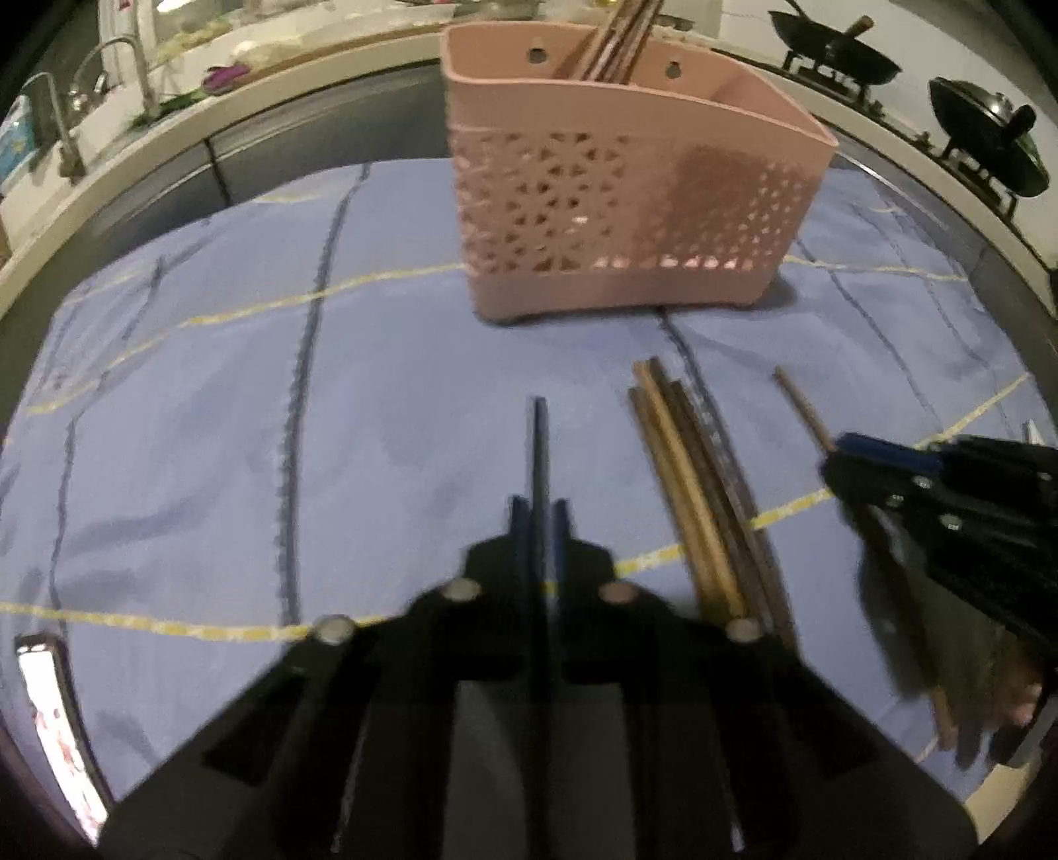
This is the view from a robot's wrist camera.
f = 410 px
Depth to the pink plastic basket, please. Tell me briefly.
I'd say 4.9 inches.

